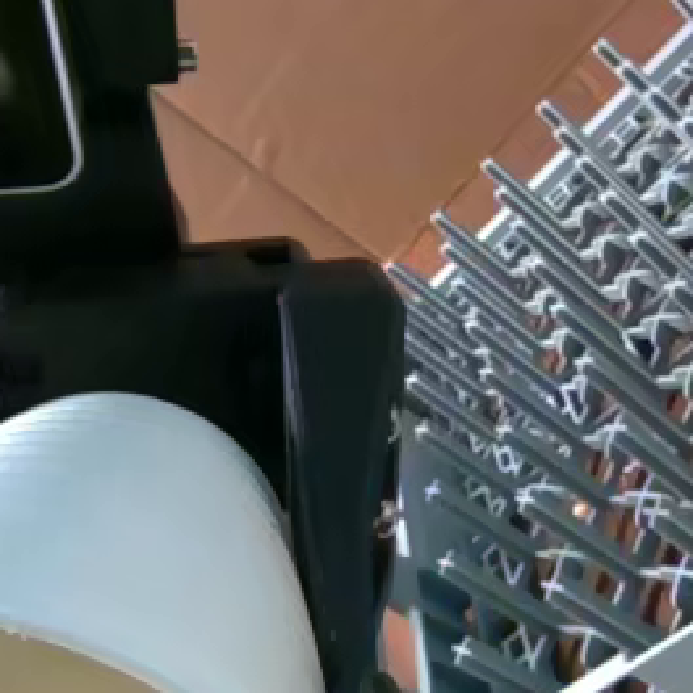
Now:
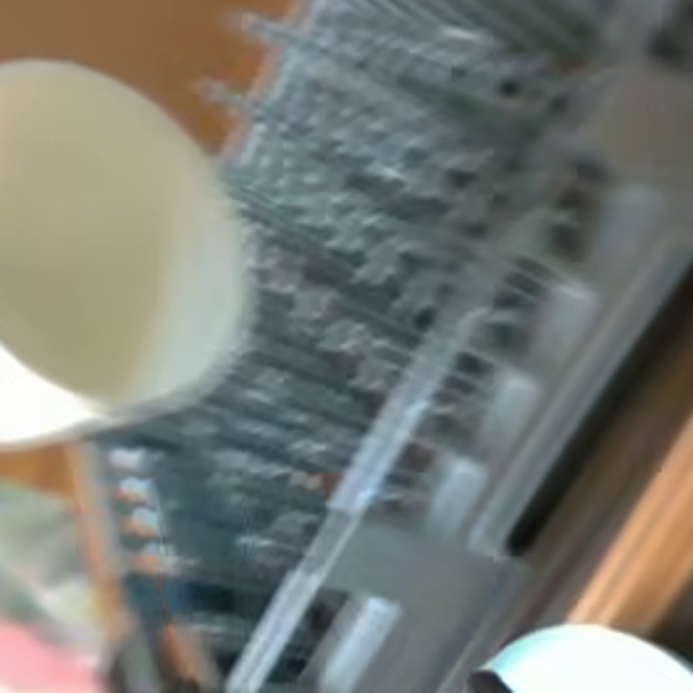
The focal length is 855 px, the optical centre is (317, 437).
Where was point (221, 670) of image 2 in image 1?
[444, 685]
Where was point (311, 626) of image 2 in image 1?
out of view
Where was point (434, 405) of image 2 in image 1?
out of view
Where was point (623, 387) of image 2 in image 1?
out of view
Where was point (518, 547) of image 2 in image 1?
out of view
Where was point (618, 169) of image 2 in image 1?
out of view
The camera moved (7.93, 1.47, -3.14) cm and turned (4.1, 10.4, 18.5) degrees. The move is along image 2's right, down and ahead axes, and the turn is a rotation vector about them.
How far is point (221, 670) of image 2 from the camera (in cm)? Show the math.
Match in image 1: (444, 685)
Lens distortion: small
Corrected for the turn = (444, 685) rotated by (-4.1, -10.4, -18.5) degrees = (374, 718)
Disparity in x = 374 - 221 = 153 px
Pixels from centre = 374 - 317 = 57 px
Depth = (focal length * move right - pixels from centre * move ahead) / disparity = (855 * 7.93 - 57 * (-3.14)) / 153 = (6780.15 - (-178.98)) / 153 = 6959.13 / 153 = 45.5 cm
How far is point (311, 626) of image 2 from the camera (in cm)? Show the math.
Match in image 1: out of view, so can't triangulate
Depth: about 34.8 cm
